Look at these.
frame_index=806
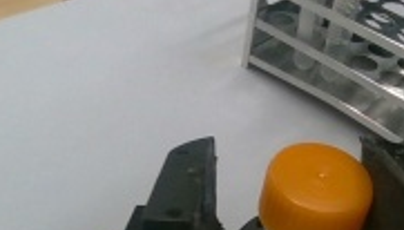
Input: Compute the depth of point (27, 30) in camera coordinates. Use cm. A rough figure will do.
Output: 39cm
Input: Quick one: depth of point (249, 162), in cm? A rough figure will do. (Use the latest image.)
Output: 30cm
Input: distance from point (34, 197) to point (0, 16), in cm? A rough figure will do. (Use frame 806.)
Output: 23cm
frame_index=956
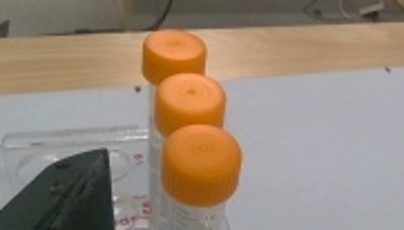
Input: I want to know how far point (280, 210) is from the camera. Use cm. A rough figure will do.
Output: 27cm
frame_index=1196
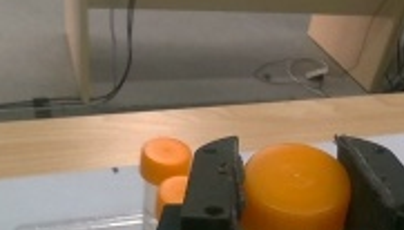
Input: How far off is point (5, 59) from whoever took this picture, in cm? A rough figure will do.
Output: 187cm
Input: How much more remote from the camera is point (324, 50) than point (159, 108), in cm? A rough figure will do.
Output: 61cm
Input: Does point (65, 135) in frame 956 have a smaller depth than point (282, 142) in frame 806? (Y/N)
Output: Y
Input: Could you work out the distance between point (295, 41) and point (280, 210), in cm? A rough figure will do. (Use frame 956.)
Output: 22cm
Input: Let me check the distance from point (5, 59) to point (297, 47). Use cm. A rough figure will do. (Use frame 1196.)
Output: 126cm
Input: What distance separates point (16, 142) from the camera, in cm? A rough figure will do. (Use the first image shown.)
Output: 29cm
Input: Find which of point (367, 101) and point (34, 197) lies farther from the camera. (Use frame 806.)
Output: point (367, 101)
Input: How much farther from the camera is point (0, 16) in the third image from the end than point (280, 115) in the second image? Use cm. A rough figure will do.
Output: 11cm
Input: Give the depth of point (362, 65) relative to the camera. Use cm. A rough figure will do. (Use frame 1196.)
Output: 202cm
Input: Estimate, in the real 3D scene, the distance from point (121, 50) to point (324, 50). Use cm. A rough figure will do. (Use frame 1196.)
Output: 98cm
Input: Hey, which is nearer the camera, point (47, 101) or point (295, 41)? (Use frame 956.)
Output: point (47, 101)
